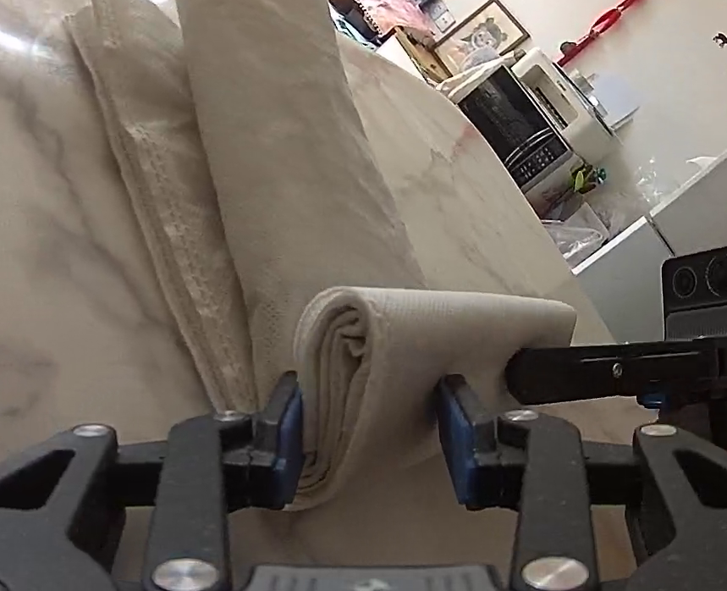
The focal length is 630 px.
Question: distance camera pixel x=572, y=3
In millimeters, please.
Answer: That's 2419 mm.

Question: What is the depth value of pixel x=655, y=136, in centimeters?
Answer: The depth is 220.6 cm.

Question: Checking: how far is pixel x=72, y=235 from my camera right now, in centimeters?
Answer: 15.1 cm from the camera.

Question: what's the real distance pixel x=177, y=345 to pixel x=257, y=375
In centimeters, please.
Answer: The distance is about 2.3 cm.

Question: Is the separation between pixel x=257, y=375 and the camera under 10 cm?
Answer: no

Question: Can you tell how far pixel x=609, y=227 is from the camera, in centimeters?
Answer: 225.6 cm.

